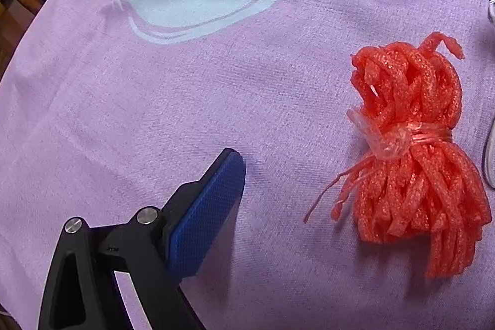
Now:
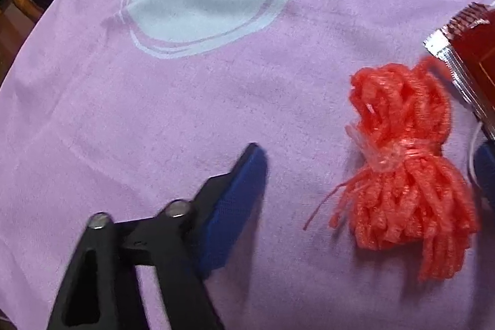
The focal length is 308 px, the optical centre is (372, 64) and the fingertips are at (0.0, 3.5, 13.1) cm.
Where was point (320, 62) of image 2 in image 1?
[322, 44]
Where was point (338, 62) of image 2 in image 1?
[342, 44]
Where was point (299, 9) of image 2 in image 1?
out of view
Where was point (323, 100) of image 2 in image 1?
[326, 83]
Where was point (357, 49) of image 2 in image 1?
[361, 29]
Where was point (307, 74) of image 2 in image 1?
[309, 56]
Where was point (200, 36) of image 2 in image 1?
[199, 20]
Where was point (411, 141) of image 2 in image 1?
[418, 126]
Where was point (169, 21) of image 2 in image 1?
[168, 5]
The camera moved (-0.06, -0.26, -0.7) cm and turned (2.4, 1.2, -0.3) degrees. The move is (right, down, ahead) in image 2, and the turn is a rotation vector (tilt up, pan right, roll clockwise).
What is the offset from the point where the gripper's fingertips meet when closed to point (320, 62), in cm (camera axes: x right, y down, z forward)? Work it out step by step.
Same point in image 1: (322, 44)
Lens distortion: small
Without the rotation = (322, 44) rotated by (-2.4, -1.2, 0.3) degrees = (316, 57)
Disparity in y = 57 - 62 = -5 px, too small to triangulate
Estimated depth ~ 14.7 cm
Right of the camera = (x - centre x) * depth / focal length = (320 - 372) * 14.7 / 308 = -2.5 cm
Down from the camera = (y - centre y) * depth / focal length = (62 - 64) * 14.7 / 308 = -0.1 cm
Offset = (right, down, depth) - fingertips = (-2.5, -0.1, 14.7) - (0.0, 3.5, 13.1) = (-2.5, -3.6, 1.6) cm
Between the fingers? no
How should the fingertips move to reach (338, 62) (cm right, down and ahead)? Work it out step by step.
Same point in image 1: (342, 44)
Lens distortion: small
Without the rotation = (342, 44) rotated by (-2.4, -1.2, 0.3) degrees = (336, 57)
Disparity in y = 57 - 62 = -5 px, too small to triangulate
Estimated depth ~ 14.8 cm
Right of the camera = (x - centre x) * depth / focal length = (338 - 372) * 14.8 / 308 = -1.6 cm
Down from the camera = (y - centre y) * depth / focal length = (62 - 64) * 14.8 / 308 = -0.1 cm
Offset = (right, down, depth) - fingertips = (-1.6, -0.1, 14.8) - (0.0, 3.5, 13.1) = (-1.6, -3.6, 1.7) cm
Between the fingers? no
